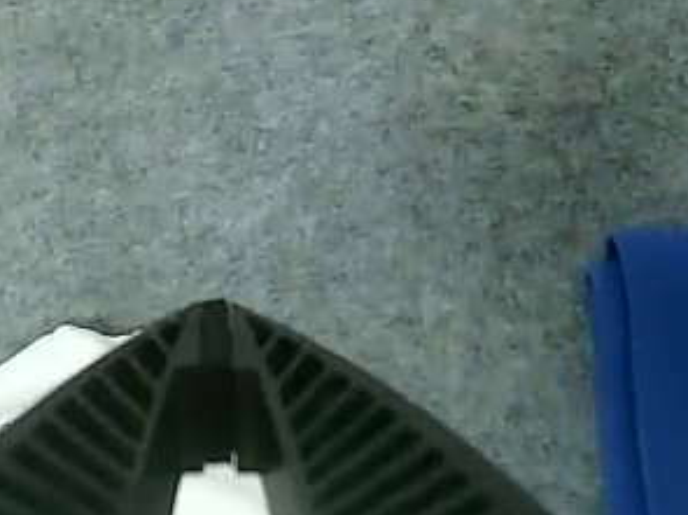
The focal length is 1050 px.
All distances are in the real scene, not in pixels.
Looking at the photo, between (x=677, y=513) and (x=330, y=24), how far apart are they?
170 mm

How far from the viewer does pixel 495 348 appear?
0.292 metres

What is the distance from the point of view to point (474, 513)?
0.311 feet

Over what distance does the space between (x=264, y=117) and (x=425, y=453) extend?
22.9 cm

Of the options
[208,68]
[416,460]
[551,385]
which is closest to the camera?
[416,460]

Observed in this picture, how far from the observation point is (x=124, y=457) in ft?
0.341

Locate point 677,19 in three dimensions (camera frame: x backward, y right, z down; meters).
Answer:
(-0.313, 0.099, -0.071)

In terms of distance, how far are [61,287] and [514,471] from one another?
0.456ft

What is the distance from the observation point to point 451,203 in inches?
12.03

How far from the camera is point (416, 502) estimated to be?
0.097 metres

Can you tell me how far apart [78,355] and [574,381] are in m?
0.137

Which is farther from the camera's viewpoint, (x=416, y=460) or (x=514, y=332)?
(x=514, y=332)

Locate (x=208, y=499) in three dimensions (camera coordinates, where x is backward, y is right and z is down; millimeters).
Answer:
(-274, -35, 61)

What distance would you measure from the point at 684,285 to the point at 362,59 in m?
0.115

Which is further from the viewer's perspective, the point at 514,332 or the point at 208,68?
the point at 208,68

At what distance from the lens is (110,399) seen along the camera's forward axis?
111 millimetres

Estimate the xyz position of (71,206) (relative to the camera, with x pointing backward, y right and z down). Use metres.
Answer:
(-0.319, -0.083, -0.016)

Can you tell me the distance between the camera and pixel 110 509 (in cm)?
9.7

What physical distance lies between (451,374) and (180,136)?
0.109 metres

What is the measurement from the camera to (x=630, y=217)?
0.299m

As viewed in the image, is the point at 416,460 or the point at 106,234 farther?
the point at 106,234

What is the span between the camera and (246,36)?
32.8 cm

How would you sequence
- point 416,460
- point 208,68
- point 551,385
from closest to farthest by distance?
point 416,460 → point 551,385 → point 208,68
